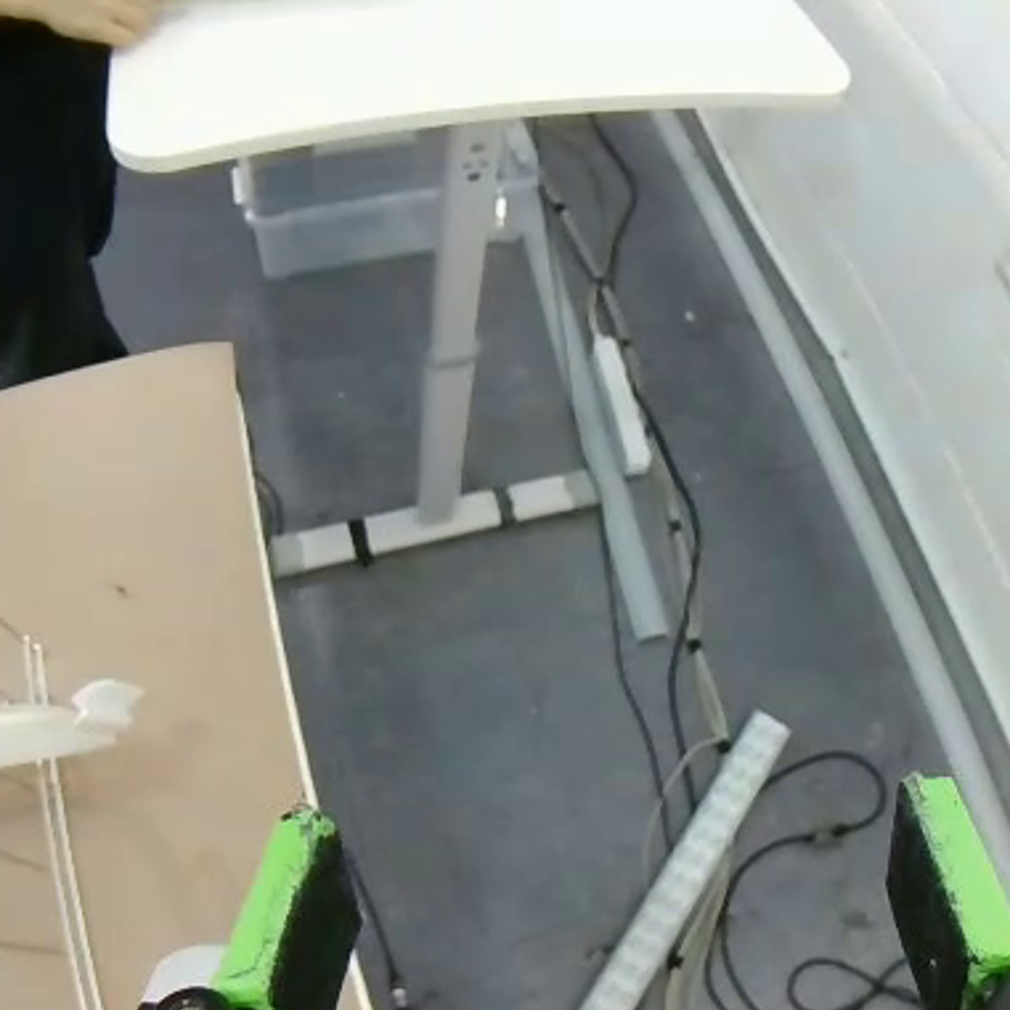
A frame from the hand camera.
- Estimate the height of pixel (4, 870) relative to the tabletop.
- Pixel (4, 870) is 0.0cm above the tabletop.
